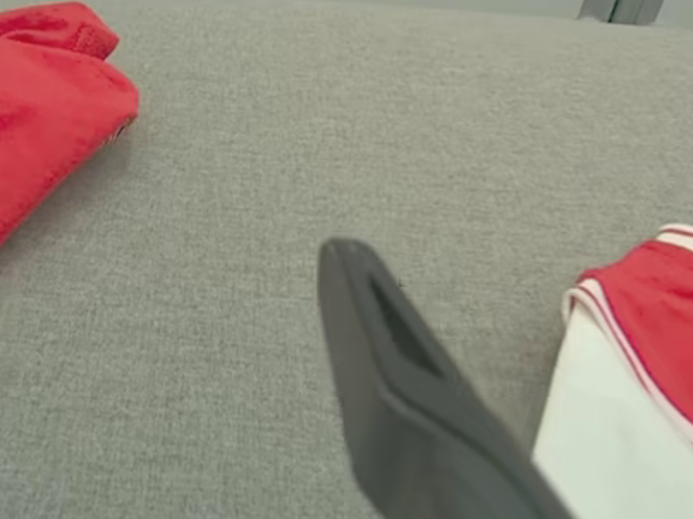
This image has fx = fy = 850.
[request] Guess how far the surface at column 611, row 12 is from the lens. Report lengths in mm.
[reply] Around 907 mm.
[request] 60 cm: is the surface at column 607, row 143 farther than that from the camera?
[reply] no
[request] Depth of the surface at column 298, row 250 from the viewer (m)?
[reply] 0.291 m.
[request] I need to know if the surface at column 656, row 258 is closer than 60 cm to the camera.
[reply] yes
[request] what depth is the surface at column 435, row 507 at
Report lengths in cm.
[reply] That's 7.9 cm.
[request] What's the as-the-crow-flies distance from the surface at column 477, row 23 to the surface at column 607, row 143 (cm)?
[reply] Estimated: 14.7 cm.
